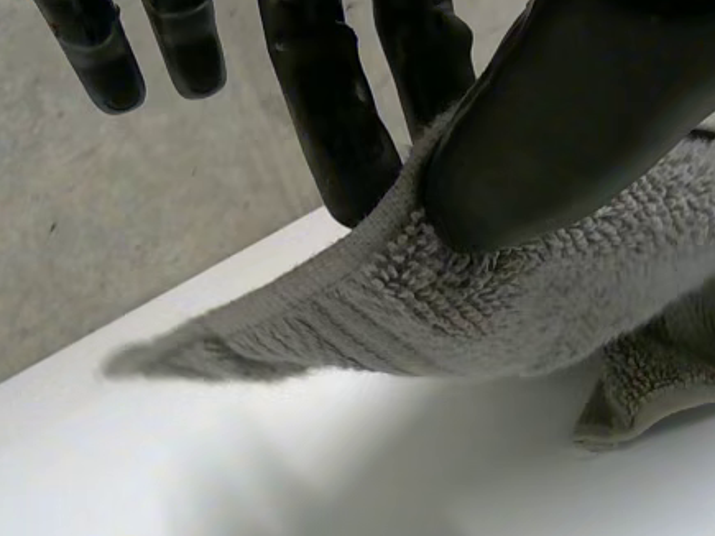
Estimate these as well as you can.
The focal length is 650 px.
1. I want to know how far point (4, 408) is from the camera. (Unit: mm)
Around 502 mm.
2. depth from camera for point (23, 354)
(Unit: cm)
That's 57.7 cm.
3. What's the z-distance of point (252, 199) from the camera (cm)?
About 63.9 cm.
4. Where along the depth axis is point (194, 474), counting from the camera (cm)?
About 31.2 cm.
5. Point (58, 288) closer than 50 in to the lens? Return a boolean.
True
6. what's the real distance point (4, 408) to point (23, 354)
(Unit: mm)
85 mm
